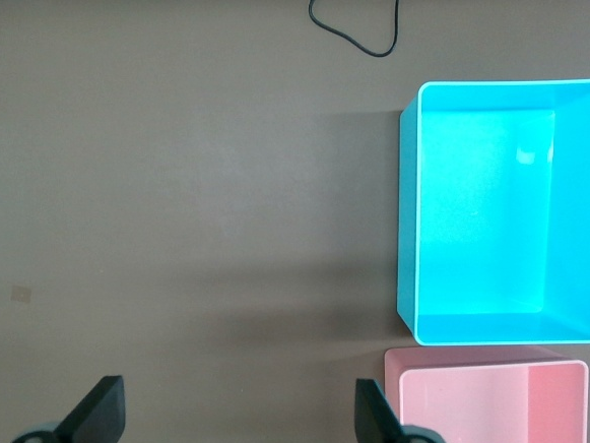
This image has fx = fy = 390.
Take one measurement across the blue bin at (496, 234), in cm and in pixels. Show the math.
Real span ≈ 32.0 cm
Opposite edges: (494, 82), (494, 343)
Apparent span = 343 - 82 = 261 px
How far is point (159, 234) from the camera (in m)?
0.580
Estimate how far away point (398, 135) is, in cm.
56.3
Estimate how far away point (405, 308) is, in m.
0.537
